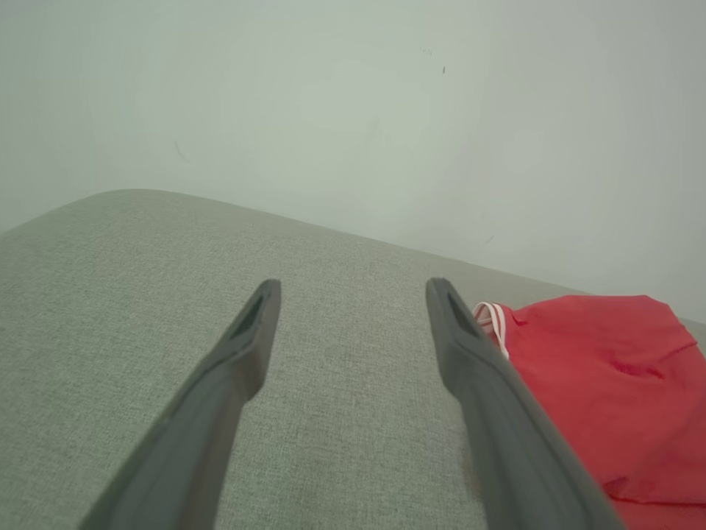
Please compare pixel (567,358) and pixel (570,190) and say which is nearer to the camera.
pixel (567,358)
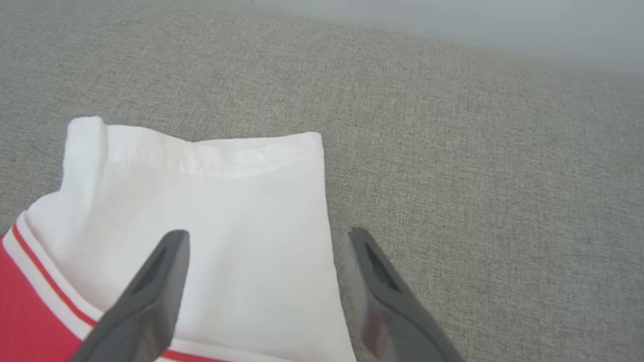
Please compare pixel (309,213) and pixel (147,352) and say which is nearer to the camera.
pixel (147,352)
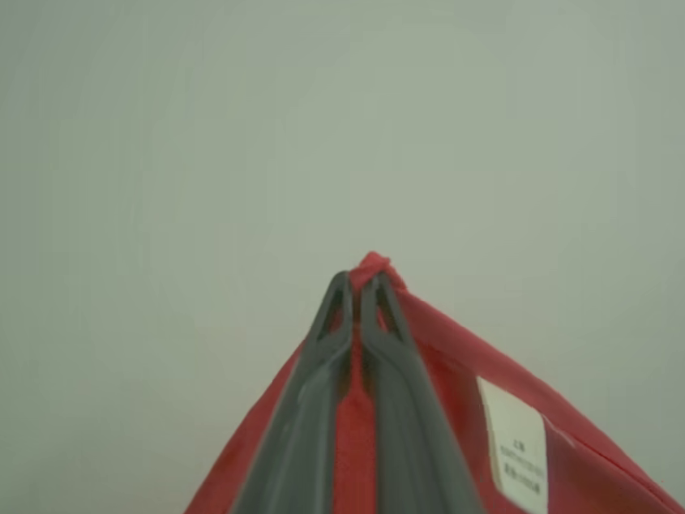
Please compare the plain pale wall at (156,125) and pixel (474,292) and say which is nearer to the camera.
the plain pale wall at (156,125)
